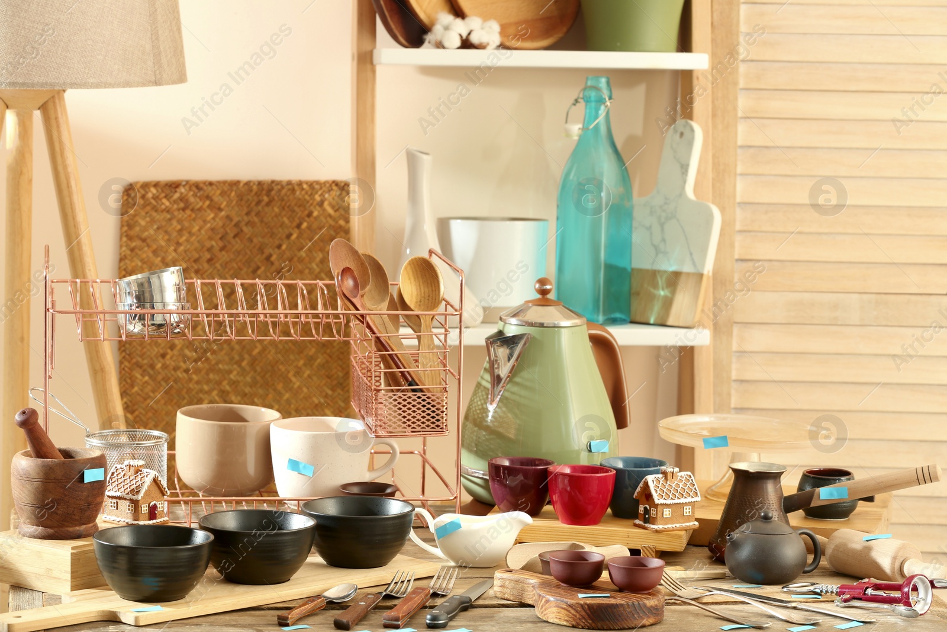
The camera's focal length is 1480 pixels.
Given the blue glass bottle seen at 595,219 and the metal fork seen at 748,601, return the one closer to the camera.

The metal fork.

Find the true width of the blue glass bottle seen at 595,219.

Approximately 9 centimetres.

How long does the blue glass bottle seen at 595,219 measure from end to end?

Approximately 31 centimetres.

